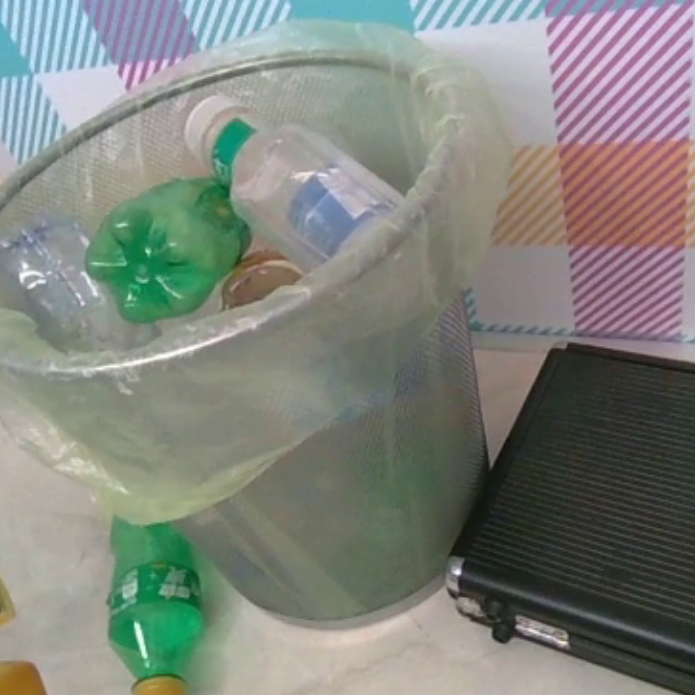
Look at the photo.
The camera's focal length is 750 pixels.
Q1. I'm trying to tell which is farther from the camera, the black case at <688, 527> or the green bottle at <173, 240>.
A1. the black case

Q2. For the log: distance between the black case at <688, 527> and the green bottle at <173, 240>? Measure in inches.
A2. around 12.5 in

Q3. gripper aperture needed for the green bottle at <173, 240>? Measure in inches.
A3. around 3.0 in

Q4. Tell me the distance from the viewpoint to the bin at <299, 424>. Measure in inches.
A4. around 13.2 in

